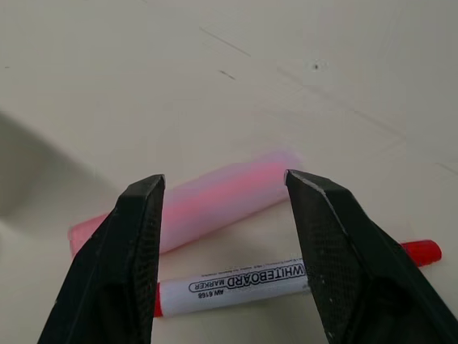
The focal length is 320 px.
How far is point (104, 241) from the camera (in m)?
0.068
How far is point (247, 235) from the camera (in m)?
0.150
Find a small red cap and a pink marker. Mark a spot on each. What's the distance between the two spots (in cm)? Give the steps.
Small red cap: pixel (424, 252), depth ≈ 13.9 cm
Pink marker: pixel (237, 286), depth ≈ 13.1 cm
Gap in the image plane ≈ 8.4 cm
Depth gap = 13.9 - 13.1 = 0.8 cm
Straight-line distance = √(gap in the image plane² + depth gap²) = √(8.4² + 0.8²) = 8.4 cm
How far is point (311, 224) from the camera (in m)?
0.083
